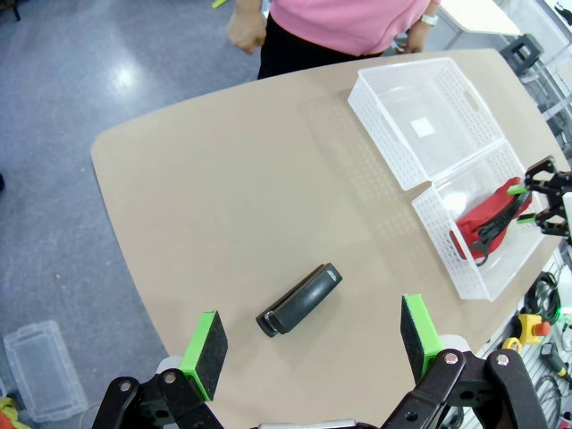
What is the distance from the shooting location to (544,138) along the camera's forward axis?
759 millimetres

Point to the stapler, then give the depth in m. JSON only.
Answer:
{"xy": [299, 299], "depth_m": 0.378}

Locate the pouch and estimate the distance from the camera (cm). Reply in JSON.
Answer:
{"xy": [486, 224], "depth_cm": 45.0}

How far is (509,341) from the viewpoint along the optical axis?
24.43 inches

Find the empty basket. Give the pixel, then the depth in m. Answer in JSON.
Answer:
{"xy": [420, 116], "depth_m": 0.595}

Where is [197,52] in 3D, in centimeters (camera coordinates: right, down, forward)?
(-49.8, -94.0, 161.2)

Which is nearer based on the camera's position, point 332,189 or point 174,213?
point 174,213

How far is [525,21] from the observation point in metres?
2.001

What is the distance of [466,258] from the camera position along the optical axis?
443 mm

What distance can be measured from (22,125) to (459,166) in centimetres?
185.3

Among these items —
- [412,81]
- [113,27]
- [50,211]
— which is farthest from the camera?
[113,27]

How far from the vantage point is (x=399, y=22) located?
618 millimetres

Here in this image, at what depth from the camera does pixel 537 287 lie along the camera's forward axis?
0.716 m

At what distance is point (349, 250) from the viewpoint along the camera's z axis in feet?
1.534

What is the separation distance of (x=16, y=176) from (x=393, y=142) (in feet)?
5.239

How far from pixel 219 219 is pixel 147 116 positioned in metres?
0.198

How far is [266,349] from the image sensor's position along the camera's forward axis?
15.56 inches

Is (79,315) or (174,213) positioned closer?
(174,213)

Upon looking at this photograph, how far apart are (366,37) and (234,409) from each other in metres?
0.753

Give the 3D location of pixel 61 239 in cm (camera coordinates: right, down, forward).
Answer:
(-94.8, 8.2, 113.4)
